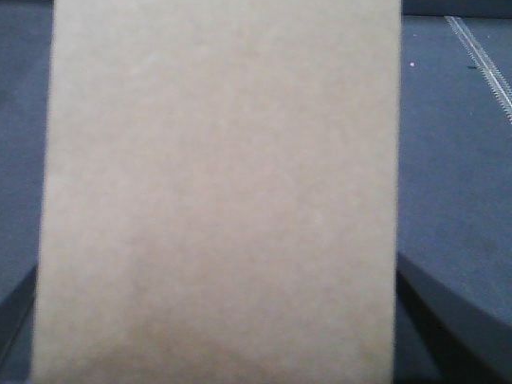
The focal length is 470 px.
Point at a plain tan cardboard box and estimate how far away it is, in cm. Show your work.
Position in the image: (223, 118)
Endpoints: (46, 152), (397, 160)
Apparent span = √((397 - 46)² + (160 - 152)²) = 351 px
Physical span ≈ 5.9 cm
Depth = focal length × physical span / apparent span = 470 × 5.9 / 351 = 7.9 cm
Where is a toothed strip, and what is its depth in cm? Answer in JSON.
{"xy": [485, 62], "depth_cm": 79.6}
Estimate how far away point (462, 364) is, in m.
0.07
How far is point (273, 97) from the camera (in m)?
0.08
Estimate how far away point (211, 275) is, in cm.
7.7
